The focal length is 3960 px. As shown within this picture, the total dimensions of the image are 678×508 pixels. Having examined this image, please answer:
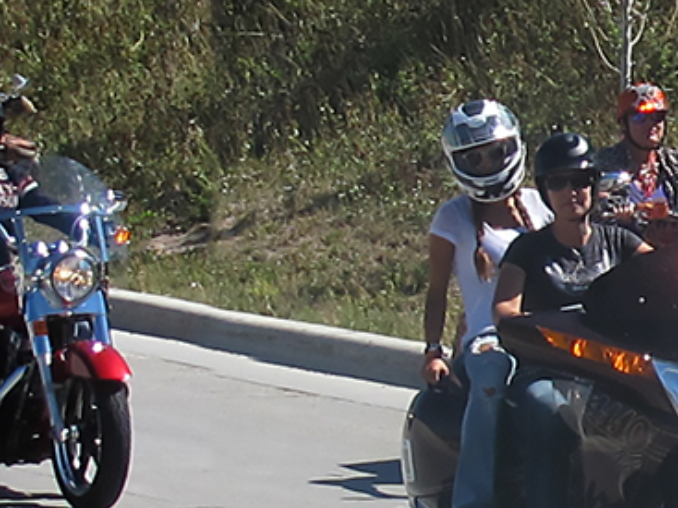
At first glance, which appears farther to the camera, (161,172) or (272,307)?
(161,172)

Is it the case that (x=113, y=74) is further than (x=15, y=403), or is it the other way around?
(x=113, y=74)

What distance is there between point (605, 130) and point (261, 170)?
10.6 ft

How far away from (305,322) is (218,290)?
2.31 m

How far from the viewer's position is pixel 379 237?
28217 millimetres

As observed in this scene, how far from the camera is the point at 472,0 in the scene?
3364 centimetres

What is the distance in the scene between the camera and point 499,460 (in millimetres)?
12410

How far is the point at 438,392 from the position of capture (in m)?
13.2

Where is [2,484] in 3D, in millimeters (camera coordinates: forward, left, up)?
(17602, 1495, -1027)

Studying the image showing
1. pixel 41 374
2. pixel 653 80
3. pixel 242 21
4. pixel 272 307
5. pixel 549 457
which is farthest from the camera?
pixel 242 21

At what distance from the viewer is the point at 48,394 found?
1606 cm

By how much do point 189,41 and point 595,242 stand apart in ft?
74.7

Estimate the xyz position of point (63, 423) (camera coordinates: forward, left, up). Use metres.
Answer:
(16.20, 1.13, -0.70)

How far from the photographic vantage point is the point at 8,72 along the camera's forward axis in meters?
37.1

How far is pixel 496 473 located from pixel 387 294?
13508 mm

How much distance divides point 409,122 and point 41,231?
50.7 feet

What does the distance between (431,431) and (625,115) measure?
5.38m

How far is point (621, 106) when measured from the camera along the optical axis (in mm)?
18258

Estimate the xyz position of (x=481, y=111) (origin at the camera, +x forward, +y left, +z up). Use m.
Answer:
(13.62, -0.49, 0.49)

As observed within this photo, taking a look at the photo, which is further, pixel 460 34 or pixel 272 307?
pixel 460 34

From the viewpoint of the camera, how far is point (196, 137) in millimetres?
32522

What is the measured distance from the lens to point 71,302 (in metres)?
15.9

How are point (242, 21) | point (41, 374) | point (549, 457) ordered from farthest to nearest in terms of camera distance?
point (242, 21) → point (41, 374) → point (549, 457)
